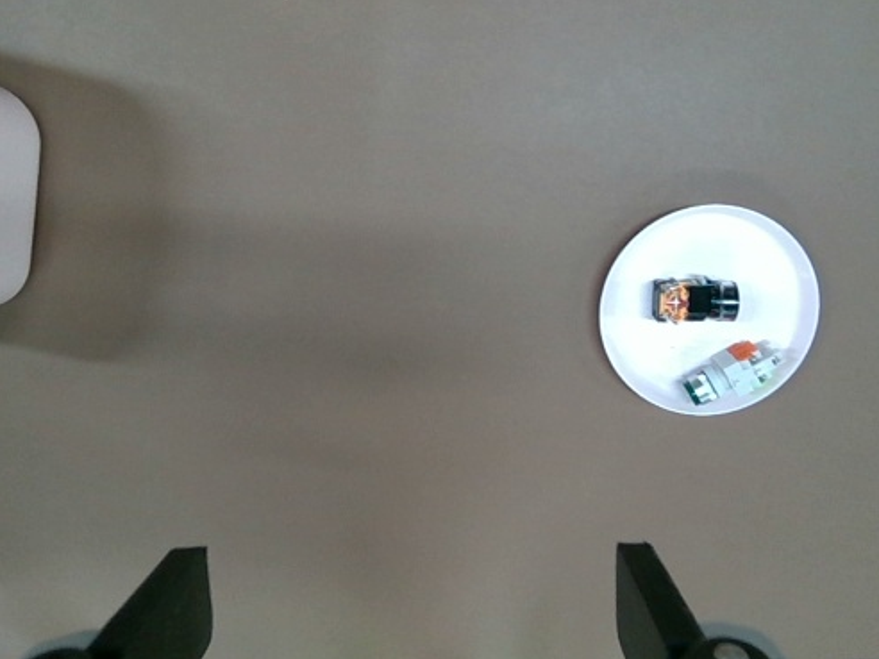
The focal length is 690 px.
Query: distance camera the white plate seen at (726, 241)
[centimetres]
Result: 58.6
Query: is the white plate seen at (726, 241) thinner than 8 centimeters across
Result: No.
